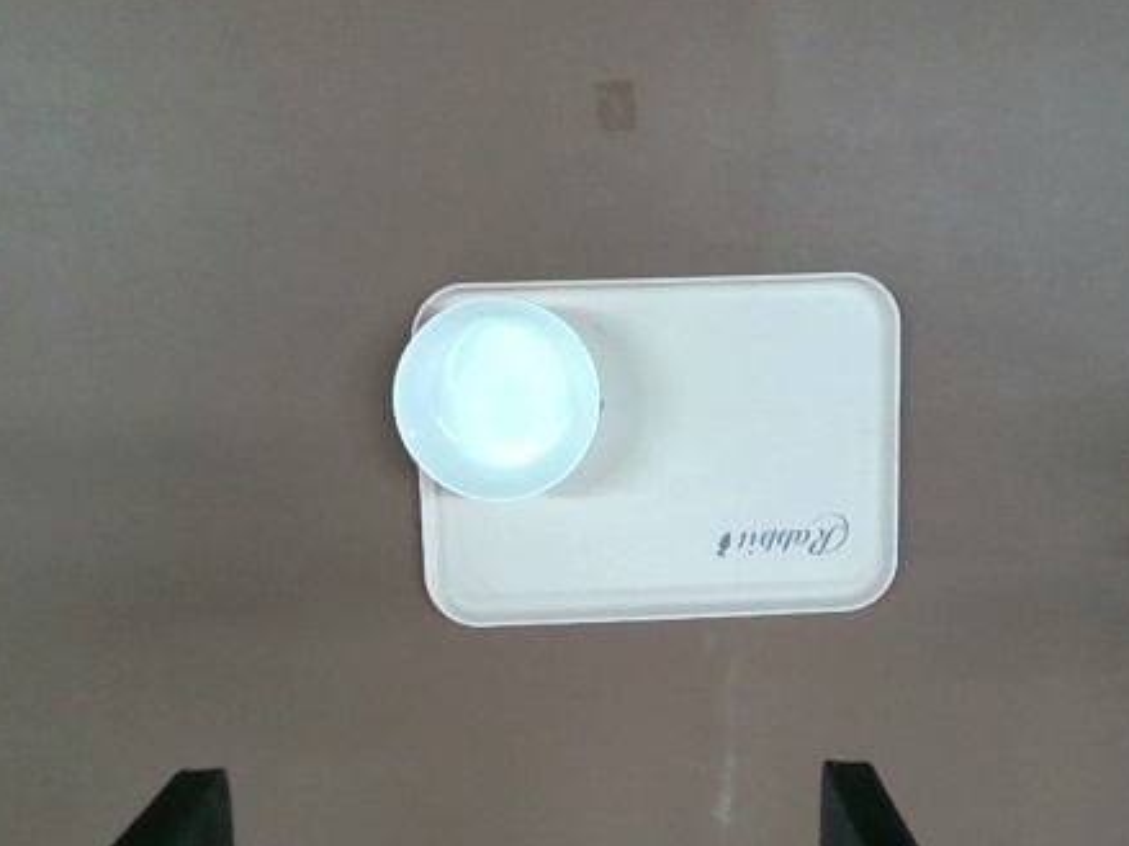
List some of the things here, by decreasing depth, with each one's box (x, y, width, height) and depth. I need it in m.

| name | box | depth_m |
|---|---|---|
| white rectangular tray | [414, 273, 486, 352] | 0.642 |
| light blue bowl | [393, 296, 206, 205] | 0.612 |

